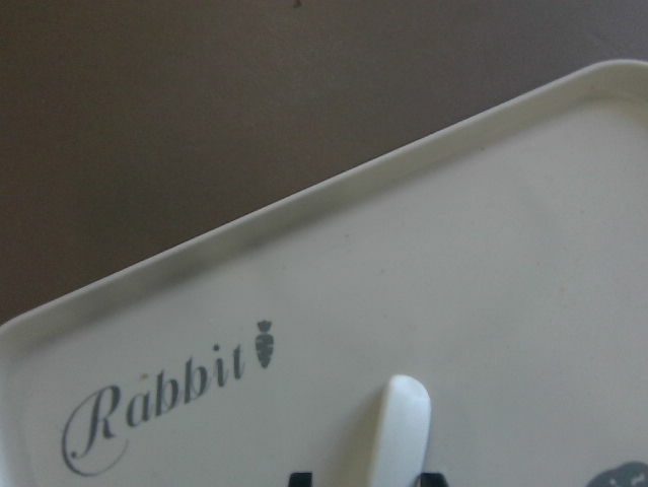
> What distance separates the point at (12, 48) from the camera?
8.7 inches
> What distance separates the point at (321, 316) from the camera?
7.0 inches
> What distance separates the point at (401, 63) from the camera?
8.2 inches
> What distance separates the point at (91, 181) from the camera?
7.9 inches
